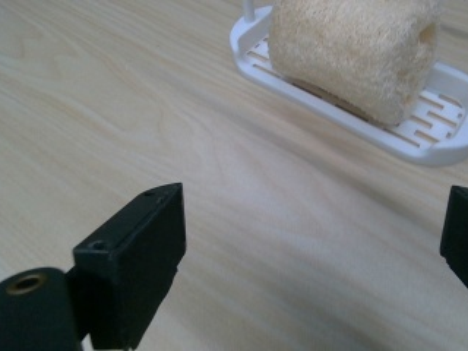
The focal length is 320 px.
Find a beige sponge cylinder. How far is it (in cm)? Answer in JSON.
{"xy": [351, 46], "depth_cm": 14.4}
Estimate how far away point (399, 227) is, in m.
0.152
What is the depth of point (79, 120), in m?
0.191
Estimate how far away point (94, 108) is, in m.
0.196
